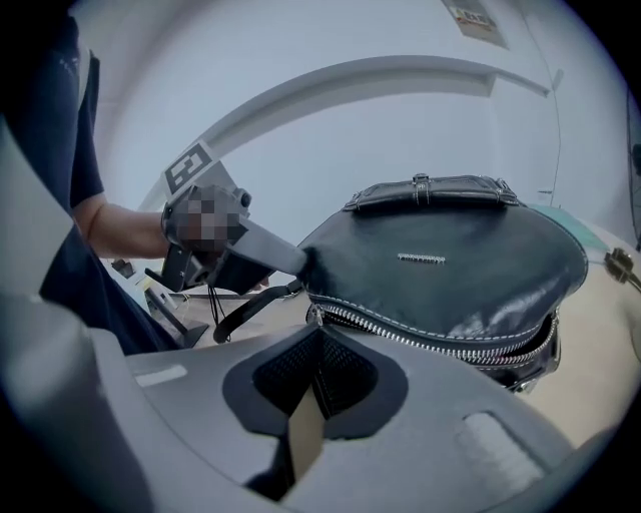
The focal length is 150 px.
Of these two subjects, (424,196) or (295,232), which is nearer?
(424,196)

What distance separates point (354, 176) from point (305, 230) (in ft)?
1.505

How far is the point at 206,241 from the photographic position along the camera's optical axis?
0.115m

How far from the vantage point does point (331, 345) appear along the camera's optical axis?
0.086 meters

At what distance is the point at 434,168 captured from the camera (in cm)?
67.0

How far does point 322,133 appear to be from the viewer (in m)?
0.703

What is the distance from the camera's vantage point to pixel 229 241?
0.380 ft

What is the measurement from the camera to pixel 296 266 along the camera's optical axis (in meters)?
0.141

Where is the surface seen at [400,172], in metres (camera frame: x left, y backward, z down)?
(-0.435, -0.729, -0.443)

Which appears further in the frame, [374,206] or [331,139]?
[331,139]

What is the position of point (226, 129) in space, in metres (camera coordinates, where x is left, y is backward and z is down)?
(0.625, -0.733, -0.809)

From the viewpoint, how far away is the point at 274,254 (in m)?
0.131

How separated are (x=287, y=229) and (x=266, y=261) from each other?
0.937 m

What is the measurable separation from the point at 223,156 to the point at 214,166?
1.085 m

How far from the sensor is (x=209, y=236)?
11.4cm

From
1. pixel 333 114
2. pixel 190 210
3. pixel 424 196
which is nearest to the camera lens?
pixel 190 210

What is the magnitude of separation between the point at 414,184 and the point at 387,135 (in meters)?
0.721
